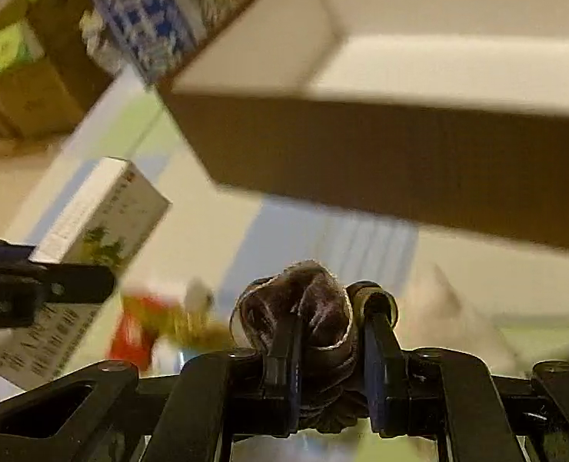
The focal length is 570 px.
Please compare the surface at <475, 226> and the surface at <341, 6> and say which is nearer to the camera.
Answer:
The surface at <475, 226>
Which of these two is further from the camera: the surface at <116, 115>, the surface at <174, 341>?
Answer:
The surface at <116, 115>
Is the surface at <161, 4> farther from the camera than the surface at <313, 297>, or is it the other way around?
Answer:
The surface at <161, 4>
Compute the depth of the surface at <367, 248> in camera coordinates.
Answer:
418 millimeters
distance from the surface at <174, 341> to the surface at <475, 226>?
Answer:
219 millimeters
